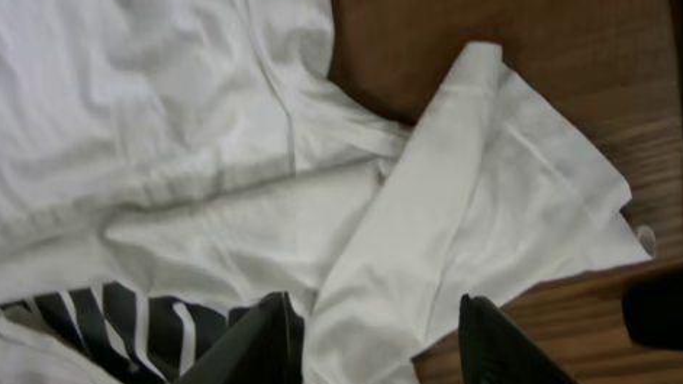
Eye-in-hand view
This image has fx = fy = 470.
> The gripper tips — how far from the white fabric seen at (x=158, y=160)? Give it in centimetres.
Approximately 20.5 centimetres.
